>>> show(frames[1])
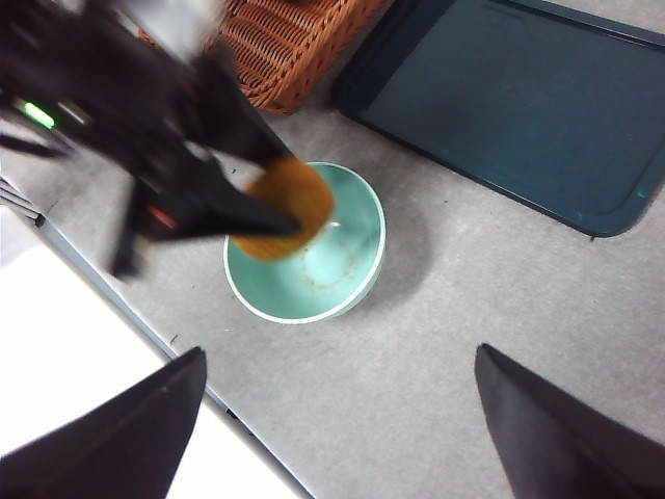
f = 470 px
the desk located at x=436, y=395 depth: 0.316 m
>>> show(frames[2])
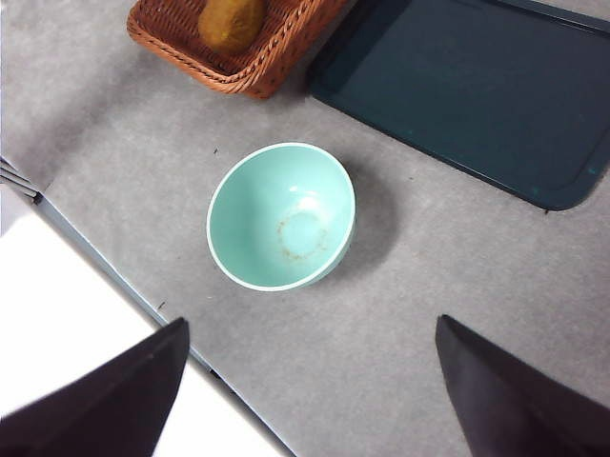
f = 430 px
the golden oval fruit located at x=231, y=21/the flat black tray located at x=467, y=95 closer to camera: The flat black tray
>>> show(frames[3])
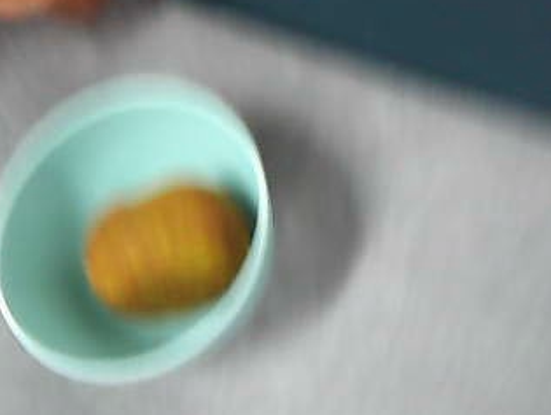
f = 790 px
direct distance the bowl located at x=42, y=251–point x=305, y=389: 0.124 m
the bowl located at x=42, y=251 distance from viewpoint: 0.327 m
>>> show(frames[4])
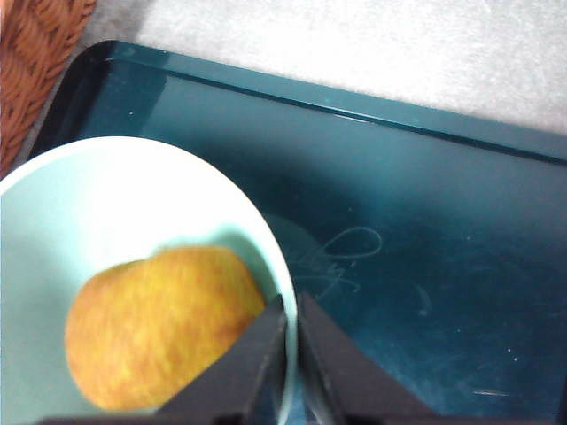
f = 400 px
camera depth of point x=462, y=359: 0.148 m
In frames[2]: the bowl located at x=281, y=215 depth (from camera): 0.378 m
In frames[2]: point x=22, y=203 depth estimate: 0.488 m
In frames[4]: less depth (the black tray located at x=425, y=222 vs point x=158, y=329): Point x=158, y=329
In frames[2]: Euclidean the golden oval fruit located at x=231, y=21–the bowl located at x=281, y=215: 0.205 m
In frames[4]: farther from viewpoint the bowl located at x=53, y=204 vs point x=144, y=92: Point x=144, y=92
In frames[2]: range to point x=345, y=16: 0.432 m
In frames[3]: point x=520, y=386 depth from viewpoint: 0.295 m
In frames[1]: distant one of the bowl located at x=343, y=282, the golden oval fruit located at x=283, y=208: The bowl
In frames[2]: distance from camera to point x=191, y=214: 0.416 m
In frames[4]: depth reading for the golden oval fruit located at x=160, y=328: 0.118 m
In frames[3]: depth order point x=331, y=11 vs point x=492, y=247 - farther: Point x=331, y=11
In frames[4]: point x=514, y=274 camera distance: 0.150 m
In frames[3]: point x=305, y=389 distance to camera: 0.316 m
